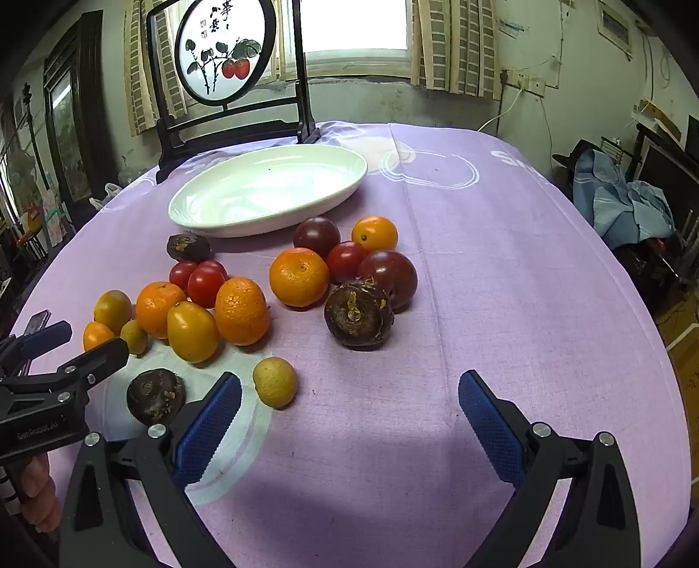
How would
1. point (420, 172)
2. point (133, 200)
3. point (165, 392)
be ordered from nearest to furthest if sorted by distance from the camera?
point (165, 392) → point (420, 172) → point (133, 200)

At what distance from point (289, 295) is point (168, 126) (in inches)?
23.65

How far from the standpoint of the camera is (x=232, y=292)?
154 mm

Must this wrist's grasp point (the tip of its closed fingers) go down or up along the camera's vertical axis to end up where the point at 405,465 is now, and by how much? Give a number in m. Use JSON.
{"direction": "down", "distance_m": 0.050}

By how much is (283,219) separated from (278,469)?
195 mm

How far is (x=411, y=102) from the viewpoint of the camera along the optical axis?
0.859 meters

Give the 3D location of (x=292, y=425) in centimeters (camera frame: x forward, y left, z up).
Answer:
(13.6, 3.3, -7.1)

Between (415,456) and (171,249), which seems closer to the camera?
(415,456)

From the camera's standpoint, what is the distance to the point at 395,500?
10.4 cm

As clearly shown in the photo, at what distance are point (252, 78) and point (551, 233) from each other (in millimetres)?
530

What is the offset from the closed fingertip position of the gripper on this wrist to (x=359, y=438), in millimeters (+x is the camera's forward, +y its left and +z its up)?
(0, -3, -38)

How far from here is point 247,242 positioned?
0.252m

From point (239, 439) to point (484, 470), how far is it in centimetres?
13.7

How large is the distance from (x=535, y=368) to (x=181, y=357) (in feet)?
0.772

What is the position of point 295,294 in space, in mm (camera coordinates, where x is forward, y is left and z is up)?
(180, 38, 2)

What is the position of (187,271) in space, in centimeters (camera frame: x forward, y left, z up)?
(19.7, 13.9, 2.3)

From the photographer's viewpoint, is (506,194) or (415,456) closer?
(415,456)

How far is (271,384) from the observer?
0.440 feet

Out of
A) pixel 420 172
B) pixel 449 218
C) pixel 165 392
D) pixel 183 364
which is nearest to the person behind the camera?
pixel 165 392

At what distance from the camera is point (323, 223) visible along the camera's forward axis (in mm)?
212

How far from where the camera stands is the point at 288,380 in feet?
0.453

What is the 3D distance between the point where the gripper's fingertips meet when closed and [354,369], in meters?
0.031

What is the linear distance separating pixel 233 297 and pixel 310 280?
0.053m

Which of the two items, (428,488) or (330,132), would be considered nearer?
(428,488)

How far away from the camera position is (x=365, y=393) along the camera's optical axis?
14.8 centimetres

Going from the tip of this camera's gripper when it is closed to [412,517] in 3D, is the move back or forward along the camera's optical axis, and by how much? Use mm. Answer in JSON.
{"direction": "back", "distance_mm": 33}

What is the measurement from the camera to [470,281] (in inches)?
7.92
